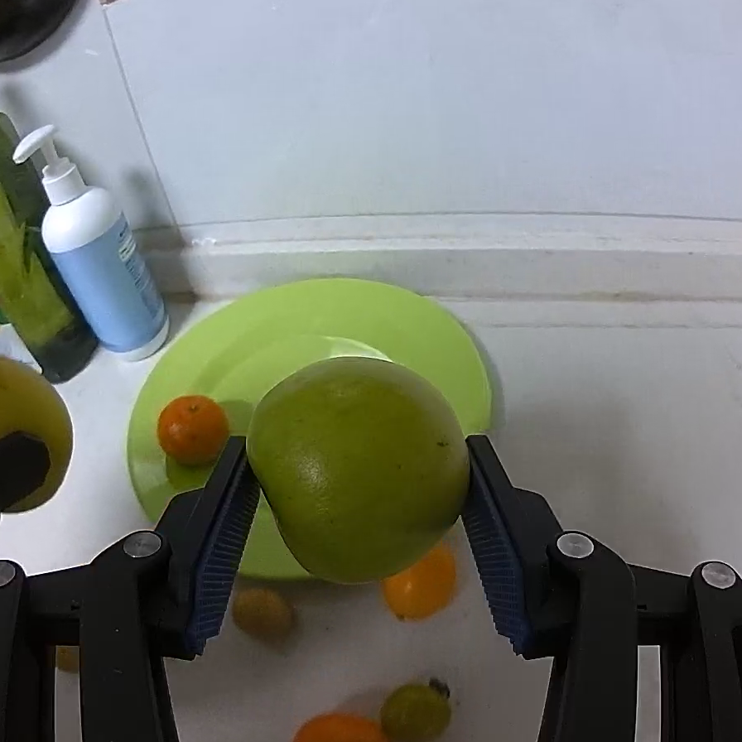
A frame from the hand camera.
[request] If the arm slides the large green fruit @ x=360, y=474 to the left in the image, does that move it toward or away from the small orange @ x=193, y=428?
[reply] toward
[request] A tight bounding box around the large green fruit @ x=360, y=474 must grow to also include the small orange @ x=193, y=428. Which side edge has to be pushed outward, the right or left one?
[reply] left
